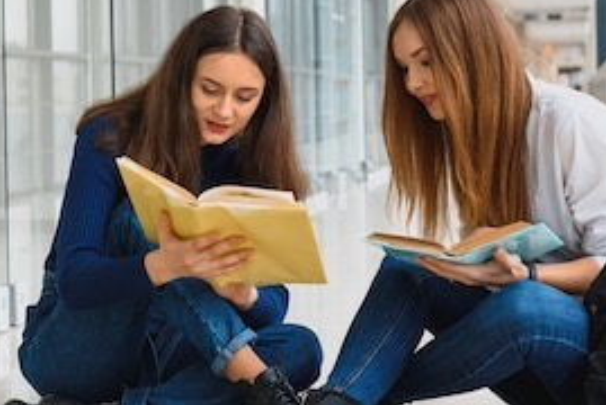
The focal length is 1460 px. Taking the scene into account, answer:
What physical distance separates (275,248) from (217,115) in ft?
1.26

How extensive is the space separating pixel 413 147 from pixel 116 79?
280 centimetres

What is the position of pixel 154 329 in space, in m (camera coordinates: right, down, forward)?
(-0.28, 0.24, 2.71)

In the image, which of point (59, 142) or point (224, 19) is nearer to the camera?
point (224, 19)

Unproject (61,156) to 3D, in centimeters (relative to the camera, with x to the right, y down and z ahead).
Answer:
(-78, -15, 470)

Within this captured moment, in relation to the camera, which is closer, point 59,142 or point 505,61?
point 505,61

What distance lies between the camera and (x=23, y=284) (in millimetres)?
4454

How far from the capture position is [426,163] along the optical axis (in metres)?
2.66

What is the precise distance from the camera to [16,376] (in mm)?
3523

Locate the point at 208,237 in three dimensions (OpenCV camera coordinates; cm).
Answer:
(-15, 5, 231)

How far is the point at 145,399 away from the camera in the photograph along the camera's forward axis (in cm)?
268

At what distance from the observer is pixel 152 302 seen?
8.67 ft

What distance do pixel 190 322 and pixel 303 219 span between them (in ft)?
1.40

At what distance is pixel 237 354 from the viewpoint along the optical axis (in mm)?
2542

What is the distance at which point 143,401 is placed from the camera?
268 centimetres

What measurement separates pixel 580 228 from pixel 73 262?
87 cm

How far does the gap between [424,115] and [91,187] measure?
2.00 ft

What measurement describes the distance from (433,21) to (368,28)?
10202mm

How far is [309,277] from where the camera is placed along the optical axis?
2.34 metres

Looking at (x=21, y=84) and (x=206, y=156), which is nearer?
(x=206, y=156)

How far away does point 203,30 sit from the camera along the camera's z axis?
257 centimetres
